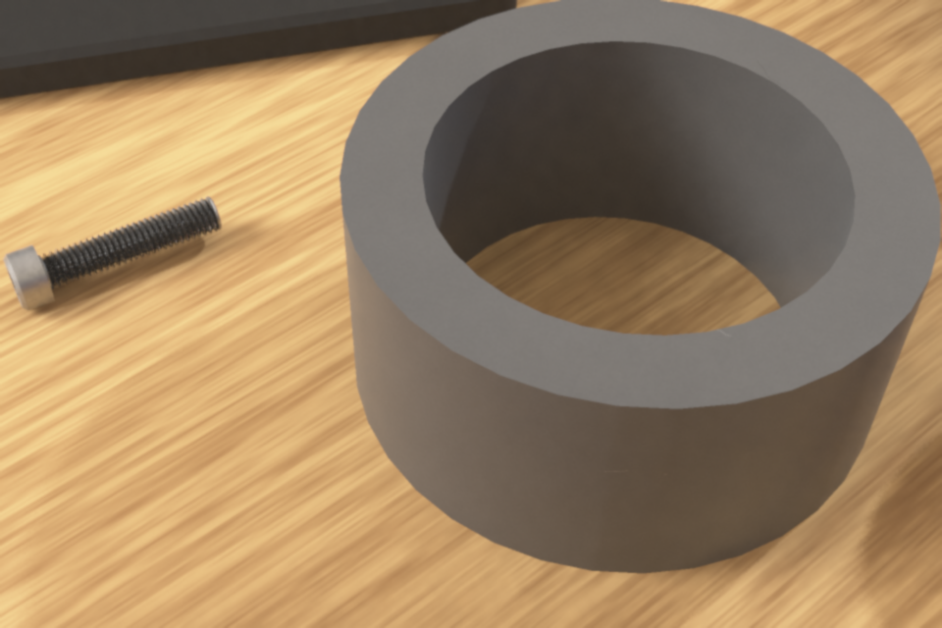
Am I right that the point at (x=621, y=618) is closer to the camera than the bolt at (x=106, y=250), or not? (Y/N)
Y

how far between the bolt at (x=106, y=250) and the point at (x=171, y=14)
(in m)
I get 0.077 metres.

Work out which of the point at (x=171, y=14) and the point at (x=562, y=324) is closer to the camera.
The nearer one is the point at (x=562, y=324).

